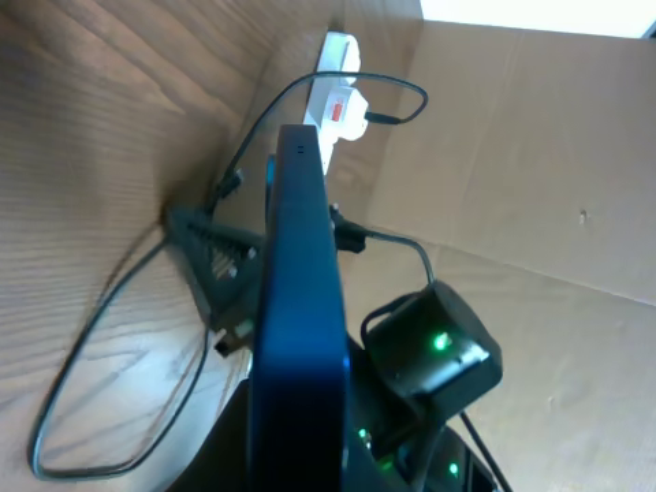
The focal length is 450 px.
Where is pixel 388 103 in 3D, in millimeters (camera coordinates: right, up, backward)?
(108, 260, -821)

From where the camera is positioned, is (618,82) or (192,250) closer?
(192,250)

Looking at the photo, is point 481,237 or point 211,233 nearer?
point 211,233

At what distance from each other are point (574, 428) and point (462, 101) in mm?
611

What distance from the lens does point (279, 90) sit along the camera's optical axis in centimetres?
41.4

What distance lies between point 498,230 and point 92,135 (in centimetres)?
74.5

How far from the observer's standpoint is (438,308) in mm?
257

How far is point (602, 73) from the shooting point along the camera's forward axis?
77.7 cm

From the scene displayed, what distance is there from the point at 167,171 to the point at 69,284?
3.87 inches

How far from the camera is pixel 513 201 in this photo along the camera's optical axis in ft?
2.707

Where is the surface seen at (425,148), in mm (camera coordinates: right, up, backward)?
(186, 189, -879)

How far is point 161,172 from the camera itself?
29.1 centimetres

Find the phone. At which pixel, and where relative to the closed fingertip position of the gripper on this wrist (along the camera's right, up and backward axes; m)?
[301,274], offset (0.005, 0.029, 0.018)

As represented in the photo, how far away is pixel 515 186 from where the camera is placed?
0.823m

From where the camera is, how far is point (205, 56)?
0.974ft

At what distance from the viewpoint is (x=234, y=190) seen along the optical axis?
382mm

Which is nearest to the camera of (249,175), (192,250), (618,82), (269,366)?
(269,366)

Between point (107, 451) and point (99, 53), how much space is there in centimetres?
28.5
